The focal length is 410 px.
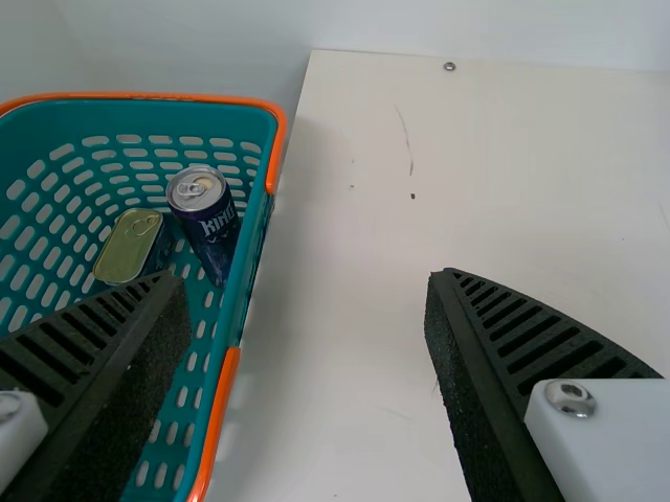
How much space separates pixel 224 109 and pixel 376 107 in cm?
16.4

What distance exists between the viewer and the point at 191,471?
0.687ft

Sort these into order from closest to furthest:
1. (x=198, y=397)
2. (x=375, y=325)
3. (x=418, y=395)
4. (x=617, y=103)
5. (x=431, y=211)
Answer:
(x=418, y=395) → (x=375, y=325) → (x=431, y=211) → (x=198, y=397) → (x=617, y=103)

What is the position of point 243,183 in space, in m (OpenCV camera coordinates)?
(-0.105, -0.070, 0.467)

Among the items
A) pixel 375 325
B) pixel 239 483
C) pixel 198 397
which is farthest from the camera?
pixel 198 397

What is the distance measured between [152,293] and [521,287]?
30.6 centimetres

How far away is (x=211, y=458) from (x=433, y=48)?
1.594 feet

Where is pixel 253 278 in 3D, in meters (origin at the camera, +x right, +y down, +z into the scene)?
(-0.068, 0.028, 0.341)

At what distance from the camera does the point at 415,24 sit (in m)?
0.47

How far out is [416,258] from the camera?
34.9cm

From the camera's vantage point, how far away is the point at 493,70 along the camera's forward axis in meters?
0.48

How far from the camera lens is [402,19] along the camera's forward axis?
1.537 ft

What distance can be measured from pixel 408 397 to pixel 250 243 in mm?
156

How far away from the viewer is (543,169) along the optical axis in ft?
1.32

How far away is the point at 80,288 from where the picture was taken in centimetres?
45.0

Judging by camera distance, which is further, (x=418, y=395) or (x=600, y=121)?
(x=600, y=121)

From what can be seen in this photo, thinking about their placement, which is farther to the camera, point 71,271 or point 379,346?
point 71,271

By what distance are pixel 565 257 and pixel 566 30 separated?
0.28 meters

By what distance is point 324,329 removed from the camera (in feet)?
1.03

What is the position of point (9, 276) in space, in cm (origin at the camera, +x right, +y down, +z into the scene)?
(-29.9, 2.9, 37.2)

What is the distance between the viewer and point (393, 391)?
291 millimetres

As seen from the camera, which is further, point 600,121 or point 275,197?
point 600,121

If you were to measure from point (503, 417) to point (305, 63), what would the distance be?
53.2 cm
